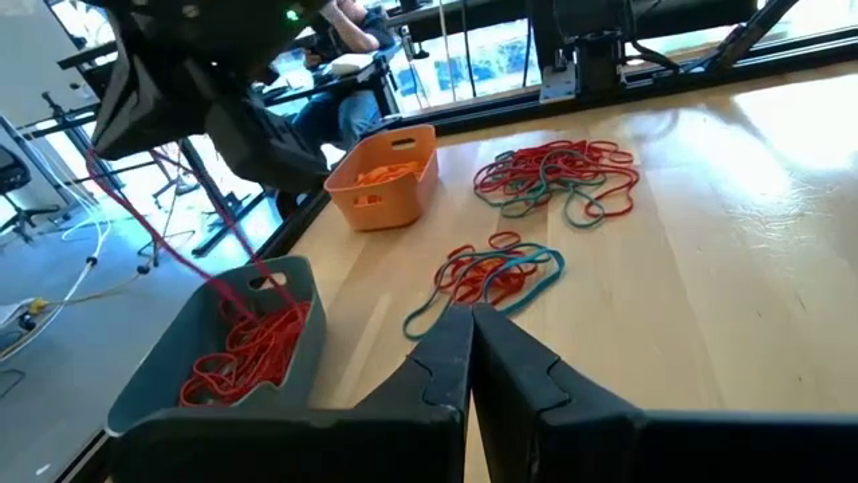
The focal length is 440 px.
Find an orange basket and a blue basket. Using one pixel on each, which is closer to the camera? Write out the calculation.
Orange basket: at (380, 205), depth ≈ 45.4 cm
Blue basket: at (195, 336), depth ≈ 33.4 cm
Comparison: 33.4 < 45.4
Closer to the camera: blue basket
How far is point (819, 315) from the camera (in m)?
0.25
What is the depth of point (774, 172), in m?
0.37
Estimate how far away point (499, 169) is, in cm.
50.7
